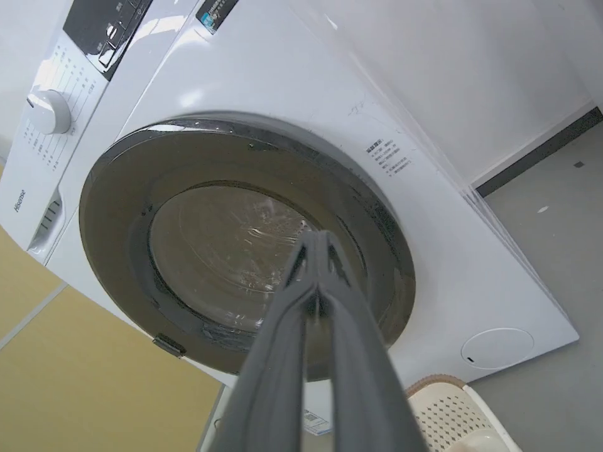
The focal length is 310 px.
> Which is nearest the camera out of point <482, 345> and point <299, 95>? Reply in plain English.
Measured from the camera, the closer of point <482, 345> and point <299, 95> is point <299, 95>.
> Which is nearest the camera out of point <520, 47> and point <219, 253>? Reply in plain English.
Measured from the camera, the closer of point <520, 47> and point <219, 253> is point <219, 253>.
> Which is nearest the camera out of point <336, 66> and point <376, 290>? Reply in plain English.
Measured from the camera, the closer of point <336, 66> and point <376, 290> is point <336, 66>.
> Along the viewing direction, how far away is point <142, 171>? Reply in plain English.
The distance from the camera to point <142, 171> is 386 millimetres.
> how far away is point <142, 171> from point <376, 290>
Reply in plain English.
The 3D distance between point <376, 290> and point <142, 171> comes to 335 millimetres.
